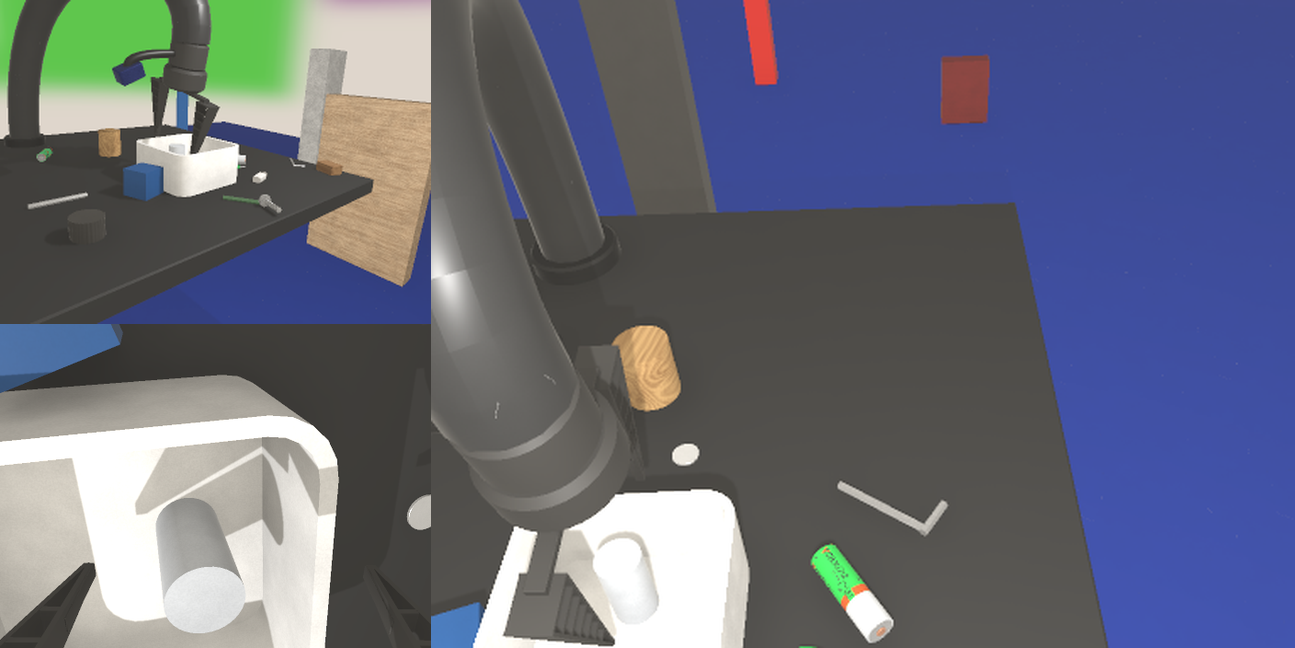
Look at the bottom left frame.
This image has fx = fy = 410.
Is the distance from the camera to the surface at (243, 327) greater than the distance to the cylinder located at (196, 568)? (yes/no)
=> yes
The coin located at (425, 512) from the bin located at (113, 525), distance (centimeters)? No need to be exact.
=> ~17 centimeters
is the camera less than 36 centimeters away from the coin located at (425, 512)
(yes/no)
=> yes
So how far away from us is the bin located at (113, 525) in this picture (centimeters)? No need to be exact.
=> ~19 centimeters
